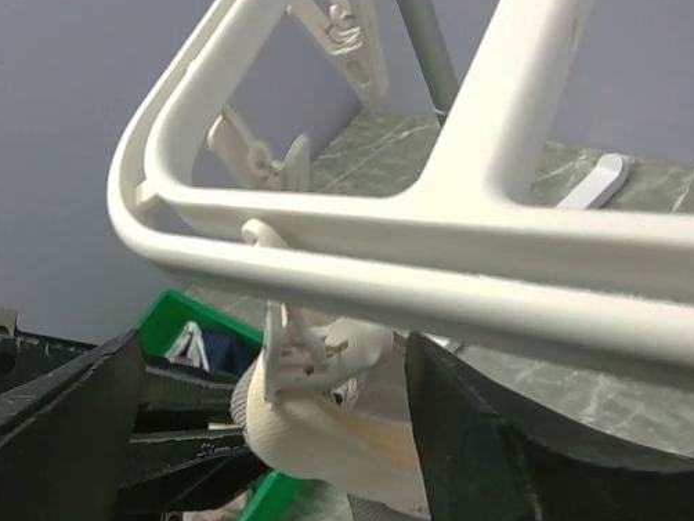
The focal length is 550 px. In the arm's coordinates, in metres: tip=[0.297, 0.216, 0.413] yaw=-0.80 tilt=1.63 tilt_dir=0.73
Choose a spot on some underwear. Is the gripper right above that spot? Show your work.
Underwear: pixel (336, 436)
Going straight down, the gripper lands: below the picture
Error right in the picture ≈ 0.007 m
Error up in the picture ≈ -0.018 m, ignoring height (the point only appears above the landing spot because of the viewpoint)
Picture right, in the arm's axes = (cos(yaw), sin(yaw)) = (cos(-0.80), sin(-0.80)) = (0.697, -0.717)
Picture up, in the arm's axes = (-sin(yaw), cos(yaw)) = (0.717, 0.697)
Move = error right * picture right + error up * picture up = 0.007 * (0.697, -0.717) + (-0.018) * (0.717, 0.697) = (-0.008, -0.018) m
Target = tip + move = (0.297, 0.216) + (-0.008, -0.018) = (0.289, 0.198) m
Length of the move = sqrt((-0.008)^2 + (-0.018)^2) = 0.01970 m
Lined up (within 0.02 m)? 0.01970 < 0.02, so yes
